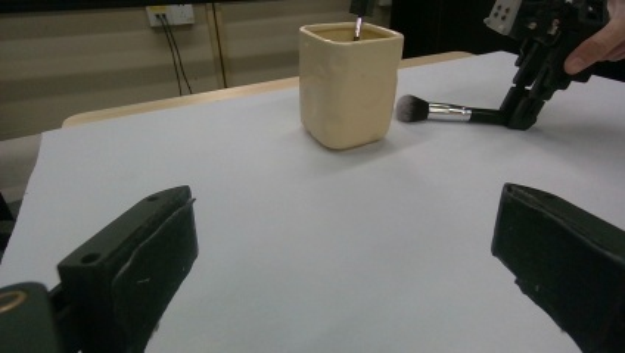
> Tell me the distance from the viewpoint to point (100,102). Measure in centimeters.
That's 128.8cm.
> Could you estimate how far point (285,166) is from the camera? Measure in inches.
I'd estimate 12.2in.
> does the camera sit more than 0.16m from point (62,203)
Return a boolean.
True
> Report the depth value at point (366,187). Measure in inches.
About 11.2in.
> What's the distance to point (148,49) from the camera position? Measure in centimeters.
Looks like 128.2cm.
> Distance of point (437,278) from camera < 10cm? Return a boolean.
False
